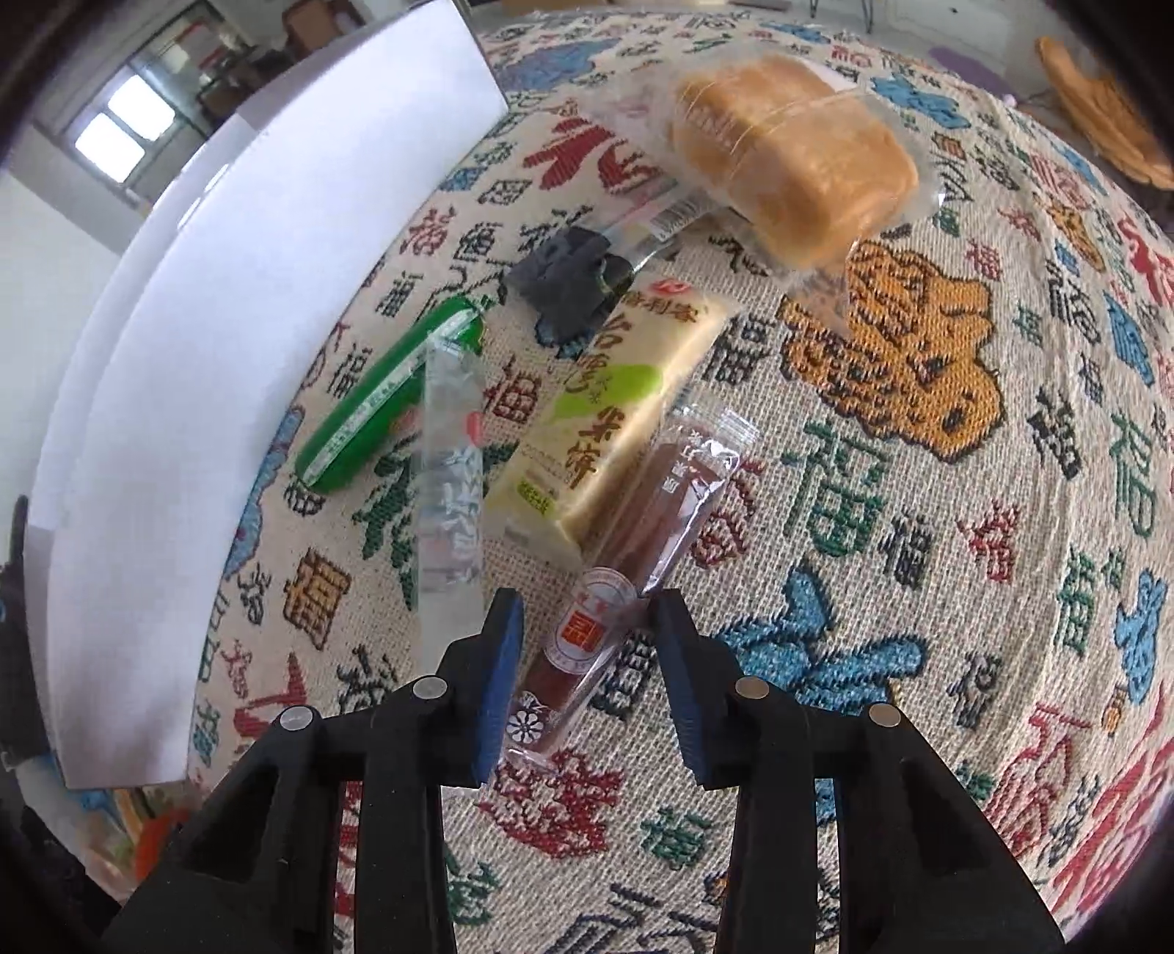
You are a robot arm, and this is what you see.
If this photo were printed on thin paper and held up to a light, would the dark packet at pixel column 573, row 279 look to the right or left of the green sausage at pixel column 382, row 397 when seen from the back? Left.
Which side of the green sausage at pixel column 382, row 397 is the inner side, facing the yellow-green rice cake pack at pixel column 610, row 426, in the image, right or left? Right.
